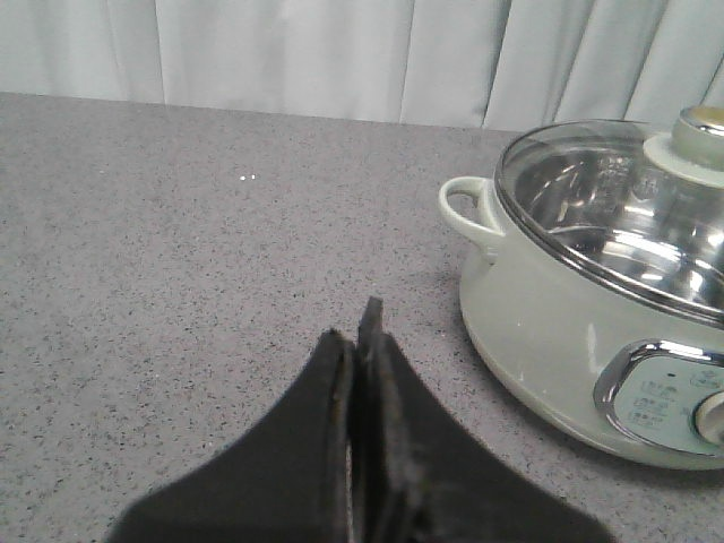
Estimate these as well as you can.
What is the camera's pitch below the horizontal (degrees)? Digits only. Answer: 39
